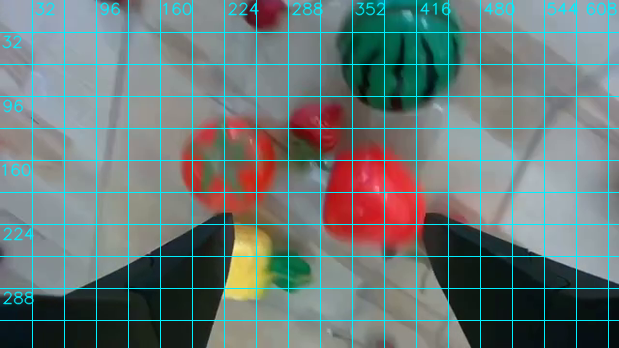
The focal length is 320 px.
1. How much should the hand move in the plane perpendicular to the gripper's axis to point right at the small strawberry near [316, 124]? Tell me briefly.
Shift it 5 millimetres left and 16 millimetres up.
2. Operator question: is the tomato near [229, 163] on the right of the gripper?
no
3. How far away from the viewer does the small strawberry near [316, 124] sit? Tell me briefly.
Roughly 189 millimetres.
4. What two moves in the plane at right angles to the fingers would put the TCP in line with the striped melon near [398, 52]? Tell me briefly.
Shift 29 millimetres right and 56 millimetres up.
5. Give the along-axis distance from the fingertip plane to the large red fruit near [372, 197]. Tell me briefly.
Close to 47 millimetres.
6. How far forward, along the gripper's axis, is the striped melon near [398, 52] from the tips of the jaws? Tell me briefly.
Roughly 53 millimetres.
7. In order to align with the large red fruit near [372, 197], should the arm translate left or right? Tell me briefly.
Confirmed: right.
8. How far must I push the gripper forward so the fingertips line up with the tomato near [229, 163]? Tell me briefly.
66 millimetres.
